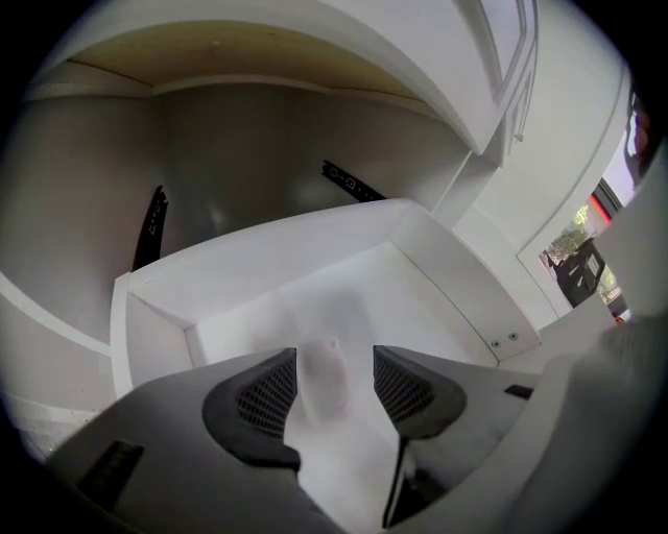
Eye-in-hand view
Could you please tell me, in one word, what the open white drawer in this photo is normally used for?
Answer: Storage
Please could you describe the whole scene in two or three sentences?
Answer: A wide, curved camera view looks past two dark, textured gripper fingers into an empty white drawer that has been pulled open. Black rails are visible behind the drawer, with white and grey cabinet surfaces around it. A brighter, cluttered area with some greenery and dark objects can be seen at the right edge.
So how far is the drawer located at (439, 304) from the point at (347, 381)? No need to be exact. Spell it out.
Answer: Seventeen centimetres.
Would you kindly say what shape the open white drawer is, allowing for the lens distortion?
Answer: It is a rectangular box with an open top.
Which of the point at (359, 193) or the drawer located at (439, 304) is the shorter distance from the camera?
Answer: The drawer located at (439, 304).
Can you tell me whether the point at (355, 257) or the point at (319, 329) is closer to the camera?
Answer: The point at (319, 329).
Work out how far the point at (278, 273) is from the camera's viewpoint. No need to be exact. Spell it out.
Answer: Seventeen centimetres.
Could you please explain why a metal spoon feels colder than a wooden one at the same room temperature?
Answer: Metal conducts heat away from your hand faster than wood does, so it feels colder.
